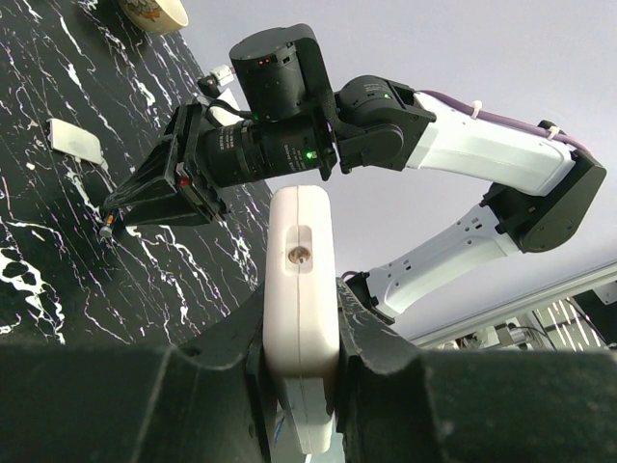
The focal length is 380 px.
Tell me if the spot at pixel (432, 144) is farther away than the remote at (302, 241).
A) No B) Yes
B

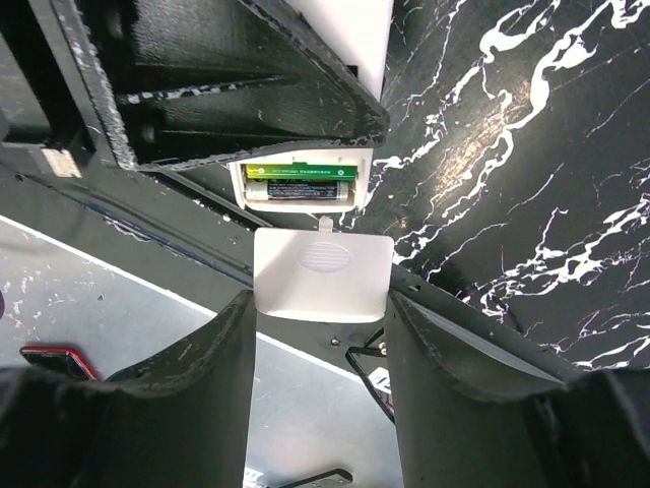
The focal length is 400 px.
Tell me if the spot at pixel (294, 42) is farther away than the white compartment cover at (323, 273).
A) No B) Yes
A

